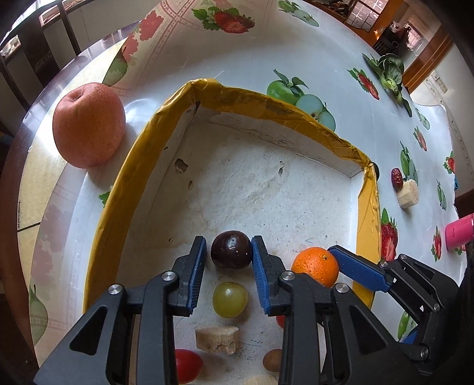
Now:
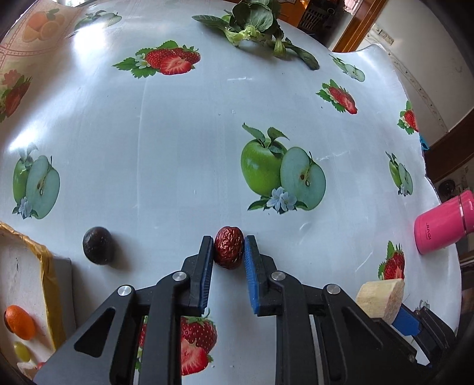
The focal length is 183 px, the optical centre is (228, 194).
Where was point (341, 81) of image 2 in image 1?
[420, 128]
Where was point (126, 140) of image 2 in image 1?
[367, 123]
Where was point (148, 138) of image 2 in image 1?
[375, 128]
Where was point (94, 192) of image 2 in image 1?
[358, 142]
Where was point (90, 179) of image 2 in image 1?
[355, 133]
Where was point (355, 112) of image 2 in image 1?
[426, 150]
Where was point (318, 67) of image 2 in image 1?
[411, 115]
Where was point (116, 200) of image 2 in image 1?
[368, 152]
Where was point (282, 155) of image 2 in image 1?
[408, 161]
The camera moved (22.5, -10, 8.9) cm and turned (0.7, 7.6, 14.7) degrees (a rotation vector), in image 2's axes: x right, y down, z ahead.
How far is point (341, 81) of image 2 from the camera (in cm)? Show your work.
In image 1: (420, 128)
Lens distortion: too large to triangulate
Depth ≈ 23.9 cm
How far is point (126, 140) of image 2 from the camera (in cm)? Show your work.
In image 1: (367, 123)
Lens distortion: too large to triangulate
Depth ≈ 12.8 cm
